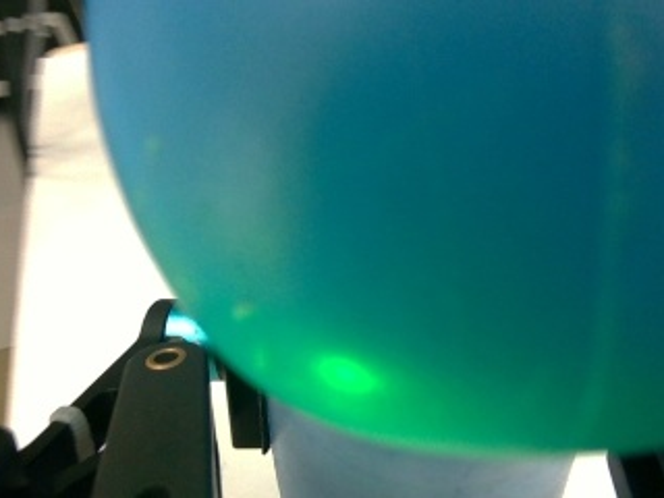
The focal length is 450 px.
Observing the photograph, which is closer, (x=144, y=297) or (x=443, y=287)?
(x=443, y=287)

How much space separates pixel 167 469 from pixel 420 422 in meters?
0.033

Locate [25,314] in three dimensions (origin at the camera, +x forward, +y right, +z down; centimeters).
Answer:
(26.9, -18.0, 3.9)

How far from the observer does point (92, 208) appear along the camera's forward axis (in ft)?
1.109

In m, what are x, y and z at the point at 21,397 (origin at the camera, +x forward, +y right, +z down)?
(0.231, -0.157, 0.075)

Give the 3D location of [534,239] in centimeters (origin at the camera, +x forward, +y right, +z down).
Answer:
(5.2, 2.4, -0.1)

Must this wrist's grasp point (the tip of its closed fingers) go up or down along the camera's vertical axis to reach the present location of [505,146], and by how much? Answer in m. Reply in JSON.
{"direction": "up", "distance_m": 0.018}

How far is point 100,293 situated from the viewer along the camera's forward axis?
0.913 ft

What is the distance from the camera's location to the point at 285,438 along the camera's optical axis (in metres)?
0.088

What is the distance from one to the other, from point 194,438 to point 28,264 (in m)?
0.300

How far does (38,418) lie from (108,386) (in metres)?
0.187

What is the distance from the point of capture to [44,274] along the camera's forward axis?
0.956ft

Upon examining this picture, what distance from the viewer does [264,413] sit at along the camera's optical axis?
9.1 centimetres

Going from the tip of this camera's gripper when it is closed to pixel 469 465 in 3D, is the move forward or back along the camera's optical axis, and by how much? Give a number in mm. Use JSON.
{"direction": "back", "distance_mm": 43}

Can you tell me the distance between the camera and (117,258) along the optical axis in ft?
0.980

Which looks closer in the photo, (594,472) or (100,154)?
(594,472)

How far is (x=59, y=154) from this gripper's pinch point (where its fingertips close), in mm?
385

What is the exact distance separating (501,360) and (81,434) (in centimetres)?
6.6

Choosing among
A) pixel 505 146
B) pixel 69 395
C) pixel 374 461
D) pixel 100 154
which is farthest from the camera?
pixel 100 154

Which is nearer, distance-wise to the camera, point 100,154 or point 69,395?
point 69,395

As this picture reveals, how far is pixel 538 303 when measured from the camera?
5.4 cm

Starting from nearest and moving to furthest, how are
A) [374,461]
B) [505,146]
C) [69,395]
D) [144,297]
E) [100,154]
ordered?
[505,146]
[374,461]
[69,395]
[144,297]
[100,154]

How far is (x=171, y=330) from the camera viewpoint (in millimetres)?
92

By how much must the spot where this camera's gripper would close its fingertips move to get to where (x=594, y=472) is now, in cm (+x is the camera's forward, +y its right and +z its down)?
(7.7, 10.1, 8.9)

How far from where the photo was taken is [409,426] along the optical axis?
6.3cm

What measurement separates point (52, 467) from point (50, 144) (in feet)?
1.369

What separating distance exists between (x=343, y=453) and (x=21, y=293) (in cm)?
28.3
